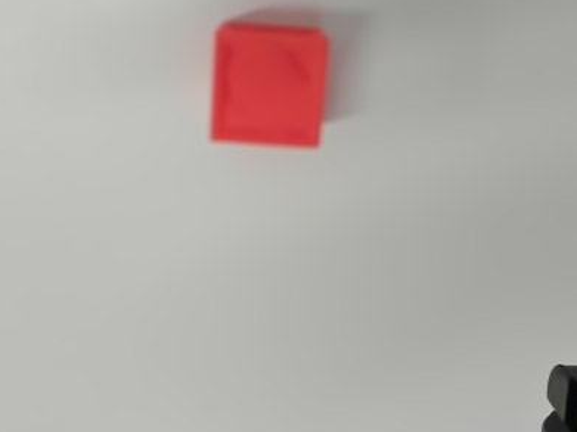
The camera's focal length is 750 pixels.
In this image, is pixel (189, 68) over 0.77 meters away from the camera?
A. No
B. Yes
A
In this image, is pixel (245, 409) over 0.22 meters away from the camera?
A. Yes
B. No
A
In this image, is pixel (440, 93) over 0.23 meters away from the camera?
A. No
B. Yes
B
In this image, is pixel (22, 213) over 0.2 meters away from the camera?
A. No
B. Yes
B
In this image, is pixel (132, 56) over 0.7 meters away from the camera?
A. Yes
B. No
B
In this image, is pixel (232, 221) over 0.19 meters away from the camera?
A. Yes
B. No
A
